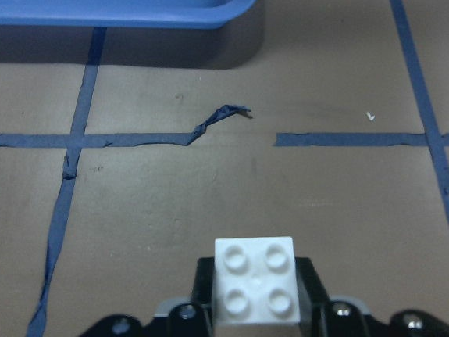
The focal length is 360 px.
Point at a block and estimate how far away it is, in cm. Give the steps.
Location: (254, 280)
Endpoints: (214, 281), (295, 280)
Size in pixels = sqrt((295 - 214)**2 + (281 - 280)**2) = 81 px
Actual size ~ 3.2 cm
Distance from the camera = focal length * actual size / size in pixels = 360 * 3.2 / 81 = 14.2 cm
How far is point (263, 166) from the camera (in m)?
0.26
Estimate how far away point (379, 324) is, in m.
0.11
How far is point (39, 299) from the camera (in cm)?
21.9
